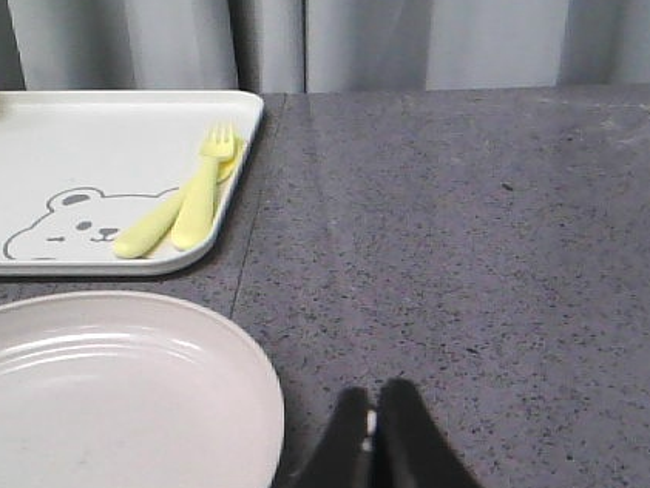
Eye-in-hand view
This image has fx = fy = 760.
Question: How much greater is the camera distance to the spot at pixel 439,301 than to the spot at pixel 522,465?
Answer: Approx. 9.7 centimetres

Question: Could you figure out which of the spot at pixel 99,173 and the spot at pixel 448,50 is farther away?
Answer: The spot at pixel 448,50

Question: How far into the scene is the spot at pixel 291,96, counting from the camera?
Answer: Approx. 67.5 centimetres

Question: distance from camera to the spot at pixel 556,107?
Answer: Approx. 62.7 centimetres

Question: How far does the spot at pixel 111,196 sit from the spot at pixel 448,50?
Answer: Approx. 32.8 centimetres

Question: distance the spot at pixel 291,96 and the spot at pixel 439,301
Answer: Approx. 32.6 centimetres

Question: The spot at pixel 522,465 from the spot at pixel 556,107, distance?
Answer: Approx. 39.5 centimetres

